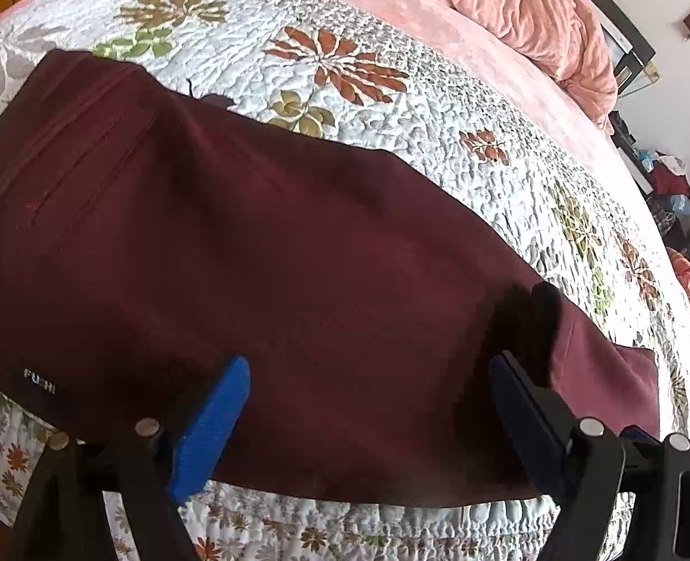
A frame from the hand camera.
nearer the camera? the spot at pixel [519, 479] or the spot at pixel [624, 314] The spot at pixel [519, 479]
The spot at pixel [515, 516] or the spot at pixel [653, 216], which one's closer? The spot at pixel [515, 516]
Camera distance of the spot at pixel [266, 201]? About 7.1 inches
